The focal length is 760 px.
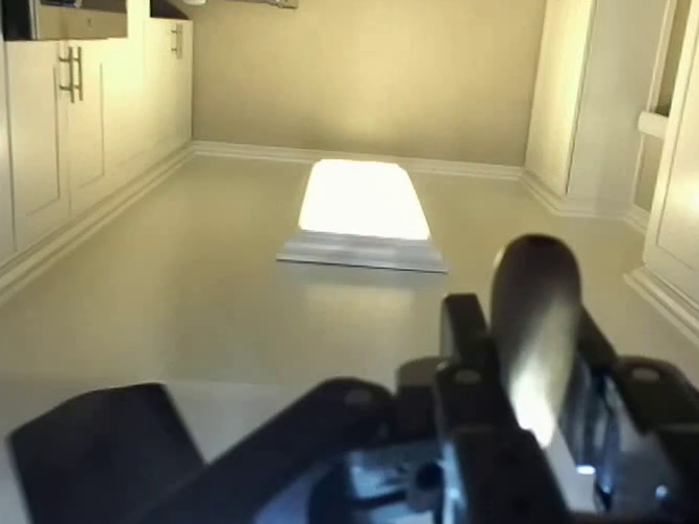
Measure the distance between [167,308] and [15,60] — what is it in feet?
2.453

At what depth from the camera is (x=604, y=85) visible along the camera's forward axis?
12.112 ft

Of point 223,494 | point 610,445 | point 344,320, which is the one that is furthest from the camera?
point 344,320

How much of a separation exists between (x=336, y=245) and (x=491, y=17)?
2.332 m

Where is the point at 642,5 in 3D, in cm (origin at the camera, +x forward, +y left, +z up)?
(360.3, -139.0, 121.6)

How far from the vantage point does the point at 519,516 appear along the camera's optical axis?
0.287 feet

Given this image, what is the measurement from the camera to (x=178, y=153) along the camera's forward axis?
4117mm

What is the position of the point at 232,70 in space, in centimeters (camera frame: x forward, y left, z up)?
(439.1, 65.9, 108.6)

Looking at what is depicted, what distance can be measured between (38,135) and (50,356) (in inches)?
31.16

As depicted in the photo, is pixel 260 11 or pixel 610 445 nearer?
pixel 610 445

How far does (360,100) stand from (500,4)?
958 mm

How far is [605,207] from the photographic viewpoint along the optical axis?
12.569 ft

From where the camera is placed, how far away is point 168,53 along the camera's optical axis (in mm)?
3774

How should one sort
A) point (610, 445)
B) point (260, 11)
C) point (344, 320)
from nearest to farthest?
point (610, 445)
point (344, 320)
point (260, 11)

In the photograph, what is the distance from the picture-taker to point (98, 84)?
2723 mm

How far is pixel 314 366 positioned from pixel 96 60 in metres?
1.516

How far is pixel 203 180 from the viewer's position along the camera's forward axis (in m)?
3.712

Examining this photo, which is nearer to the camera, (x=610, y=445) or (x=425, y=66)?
(x=610, y=445)

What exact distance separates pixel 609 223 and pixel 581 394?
3666mm

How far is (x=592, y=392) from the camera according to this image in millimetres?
140

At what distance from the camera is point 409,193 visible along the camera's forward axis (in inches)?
139.30

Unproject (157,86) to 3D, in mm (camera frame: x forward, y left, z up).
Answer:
(3611, 888, 812)

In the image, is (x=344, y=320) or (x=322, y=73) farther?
(x=322, y=73)
